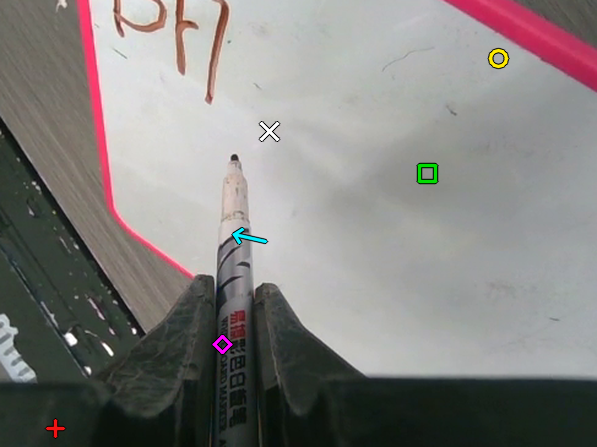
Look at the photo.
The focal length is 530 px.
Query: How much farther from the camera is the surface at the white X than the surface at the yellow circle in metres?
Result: about 0.070m
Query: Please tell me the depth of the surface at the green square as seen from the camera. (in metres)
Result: about 0.177m
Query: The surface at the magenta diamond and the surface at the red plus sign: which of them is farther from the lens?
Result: the surface at the magenta diamond
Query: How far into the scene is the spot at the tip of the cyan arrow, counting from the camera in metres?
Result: about 0.151m
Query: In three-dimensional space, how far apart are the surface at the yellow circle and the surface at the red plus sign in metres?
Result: about 0.131m
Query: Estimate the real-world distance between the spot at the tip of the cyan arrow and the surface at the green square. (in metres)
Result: about 0.068m
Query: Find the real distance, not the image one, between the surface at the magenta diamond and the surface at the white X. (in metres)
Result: about 0.106m
